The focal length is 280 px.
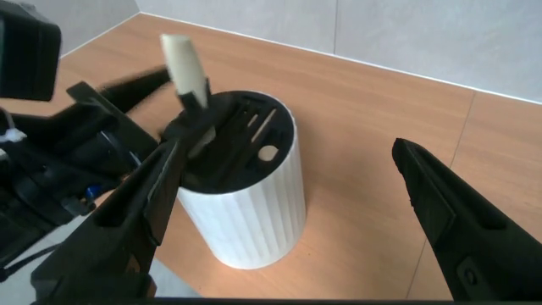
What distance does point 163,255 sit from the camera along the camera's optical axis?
41.8 cm

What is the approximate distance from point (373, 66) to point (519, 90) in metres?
0.28

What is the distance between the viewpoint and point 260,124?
30.0cm

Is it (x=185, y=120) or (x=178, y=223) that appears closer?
(x=185, y=120)

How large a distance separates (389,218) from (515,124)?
0.32 metres

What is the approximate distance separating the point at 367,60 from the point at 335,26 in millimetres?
111

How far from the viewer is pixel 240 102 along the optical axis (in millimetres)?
319

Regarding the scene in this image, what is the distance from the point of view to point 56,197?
0.20 m

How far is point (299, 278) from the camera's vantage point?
0.38 m

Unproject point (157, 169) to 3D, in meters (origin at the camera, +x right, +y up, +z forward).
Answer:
(-0.040, -0.007, 0.099)

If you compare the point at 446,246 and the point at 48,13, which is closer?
the point at 446,246

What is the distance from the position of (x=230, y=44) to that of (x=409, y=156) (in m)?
0.79

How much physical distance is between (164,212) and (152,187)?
0.45 inches

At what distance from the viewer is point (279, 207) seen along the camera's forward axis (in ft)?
0.99

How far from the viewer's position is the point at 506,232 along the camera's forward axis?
72mm

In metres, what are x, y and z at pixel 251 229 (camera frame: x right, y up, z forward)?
(-0.019, -0.085, 0.299)

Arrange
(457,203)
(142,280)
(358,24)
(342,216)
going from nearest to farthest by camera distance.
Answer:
(142,280) < (457,203) < (342,216) < (358,24)

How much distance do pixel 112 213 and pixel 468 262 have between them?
10.1 centimetres

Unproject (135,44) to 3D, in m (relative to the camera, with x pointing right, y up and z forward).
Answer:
(-0.433, 0.343, 0.893)

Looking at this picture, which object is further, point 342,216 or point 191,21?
point 191,21

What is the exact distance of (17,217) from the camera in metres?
0.19

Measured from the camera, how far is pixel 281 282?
37.5cm

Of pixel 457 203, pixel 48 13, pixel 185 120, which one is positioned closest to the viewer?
pixel 457 203
